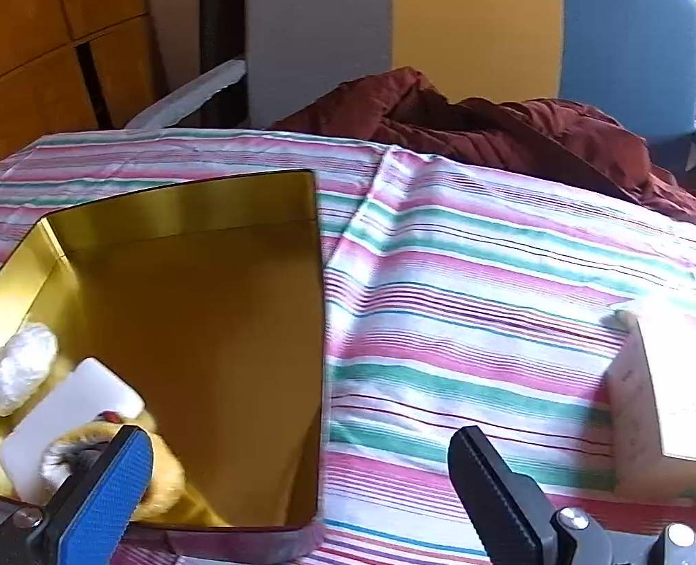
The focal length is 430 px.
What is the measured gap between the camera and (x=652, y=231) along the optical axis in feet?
1.256

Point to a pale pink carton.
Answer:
(663, 402)

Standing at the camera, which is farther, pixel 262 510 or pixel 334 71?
pixel 334 71

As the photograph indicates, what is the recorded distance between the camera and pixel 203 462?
8.50 inches

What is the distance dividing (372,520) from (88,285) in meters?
0.310

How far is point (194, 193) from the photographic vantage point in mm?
352

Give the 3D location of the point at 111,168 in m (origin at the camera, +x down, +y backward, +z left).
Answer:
(-0.168, -0.521, 0.330)

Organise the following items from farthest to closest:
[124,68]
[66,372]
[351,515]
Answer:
[124,68] → [66,372] → [351,515]

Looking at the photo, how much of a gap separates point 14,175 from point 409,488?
2.605 ft

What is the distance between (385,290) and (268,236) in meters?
0.116

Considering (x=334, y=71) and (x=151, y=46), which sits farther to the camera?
(x=151, y=46)

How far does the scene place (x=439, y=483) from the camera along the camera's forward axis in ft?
0.669

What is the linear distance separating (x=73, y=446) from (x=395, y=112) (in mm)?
595

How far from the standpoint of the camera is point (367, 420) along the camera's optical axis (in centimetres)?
23.3

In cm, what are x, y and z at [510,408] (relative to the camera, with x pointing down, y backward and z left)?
(7.4, -23.8, -10.1)

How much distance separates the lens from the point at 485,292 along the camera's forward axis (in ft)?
1.023

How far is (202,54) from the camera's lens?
1.063 metres

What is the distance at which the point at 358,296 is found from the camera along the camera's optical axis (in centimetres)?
32.0
